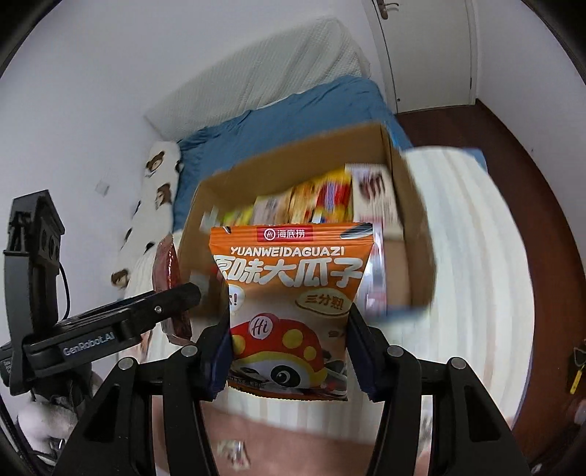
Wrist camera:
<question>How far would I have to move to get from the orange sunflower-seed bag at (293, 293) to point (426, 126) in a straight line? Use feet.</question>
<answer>5.9 ft.</answer>
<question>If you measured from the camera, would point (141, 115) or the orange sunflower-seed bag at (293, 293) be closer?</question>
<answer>The orange sunflower-seed bag at (293, 293).</answer>
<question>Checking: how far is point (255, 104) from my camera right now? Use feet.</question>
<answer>4.2 ft.</answer>
